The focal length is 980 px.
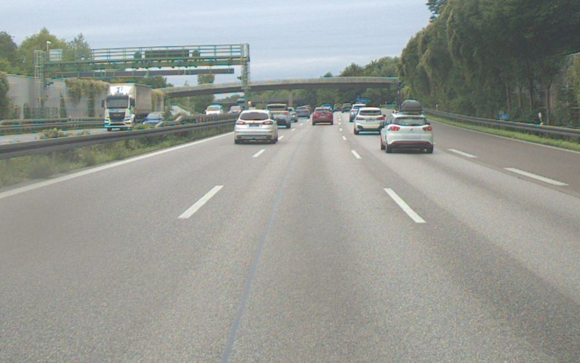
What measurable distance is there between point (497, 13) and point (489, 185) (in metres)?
37.2

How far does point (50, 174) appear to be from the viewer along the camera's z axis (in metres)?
21.6

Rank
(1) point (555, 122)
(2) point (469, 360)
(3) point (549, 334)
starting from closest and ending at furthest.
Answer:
1. (2) point (469, 360)
2. (3) point (549, 334)
3. (1) point (555, 122)

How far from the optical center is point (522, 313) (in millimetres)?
7653

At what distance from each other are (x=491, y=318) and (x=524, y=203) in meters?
9.56

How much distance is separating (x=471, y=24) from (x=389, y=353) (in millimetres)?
63345

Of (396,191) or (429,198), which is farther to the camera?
(396,191)

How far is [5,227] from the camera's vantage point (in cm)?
1285

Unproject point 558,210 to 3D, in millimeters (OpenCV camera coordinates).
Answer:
(4195, 437, 15348)

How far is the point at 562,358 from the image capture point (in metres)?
6.22

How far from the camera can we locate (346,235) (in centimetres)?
1231

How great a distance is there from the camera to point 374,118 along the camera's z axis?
56.6 m

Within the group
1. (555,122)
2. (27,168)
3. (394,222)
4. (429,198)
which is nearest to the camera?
(394,222)

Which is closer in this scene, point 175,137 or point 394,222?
point 394,222

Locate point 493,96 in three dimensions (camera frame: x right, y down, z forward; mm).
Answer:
(14809, -5857, 70958)

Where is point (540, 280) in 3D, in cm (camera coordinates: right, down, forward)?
(230, 86, 905)

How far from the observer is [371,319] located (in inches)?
295

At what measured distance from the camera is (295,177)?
22.7 m

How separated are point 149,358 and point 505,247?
5919 millimetres

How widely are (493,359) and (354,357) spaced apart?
92 centimetres

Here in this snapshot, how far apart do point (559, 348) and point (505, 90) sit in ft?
220

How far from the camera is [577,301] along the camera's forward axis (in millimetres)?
8133

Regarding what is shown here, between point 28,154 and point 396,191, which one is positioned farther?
point 28,154
